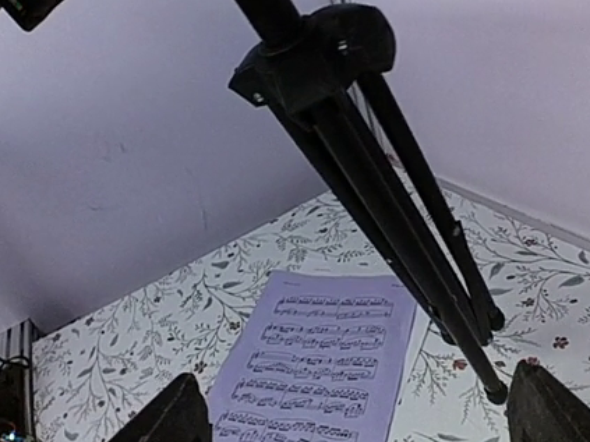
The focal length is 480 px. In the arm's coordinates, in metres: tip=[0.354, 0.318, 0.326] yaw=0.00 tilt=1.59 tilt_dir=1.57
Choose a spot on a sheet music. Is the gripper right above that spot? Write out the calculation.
Sheet music: pixel (317, 372)
Going straight down, the gripper lands: below the picture
Gap right in the picture ≈ -0.110 m
Gap up in the picture ≈ 0.276 m
Picture right, in the arm's axes = (cos(yaw), sin(yaw)) = (cos(0.00), sin(0.00)) = (1.000, 0.000)
Picture up, in the arm's axes = (-sin(yaw), cos(yaw)) = (0.000, 1.000)
Move = gap right × picture right + gap up × picture up = -0.110 × (1.000, 0.000) + 0.276 × (0.000, 1.000) = (-0.110, 0.276) m
New position = tip + move = (0.354, 0.318) + (-0.110, 0.276) = (0.244, 0.594) m
Length of the move = √((-0.110)² + 0.276²) = 0.297 m
Lined up (within 0.02 m)? 0.297 ≥ 0.02, so no
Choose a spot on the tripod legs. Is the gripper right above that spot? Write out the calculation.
Tripod legs: pixel (380, 184)
Going straight down, the gripper lands: below the picture
Gap right in the picture ≈ 0.009 m
Gap up in the picture ≈ 0.109 m
Picture right, in the arm's axes = (cos(yaw), sin(yaw)) = (cos(0.00), sin(0.00)) = (1.000, 0.000)
Picture up, in the arm's axes = (-sin(yaw), cos(yaw)) = (0.000, 1.000)
Move = gap right × picture right + gap up × picture up = 0.009 × (1.000, 0.000) + 0.109 × (0.000, 1.000) = (0.009, 0.109) m
New position = tip + move = (0.354, 0.318) + (0.009, 0.109) = (0.363, 0.427) m
Length of the move = √(0.009² + 0.109²) = 0.109 m
Lined up (within 0.02 m)? 0.109 ≥ 0.02, so no
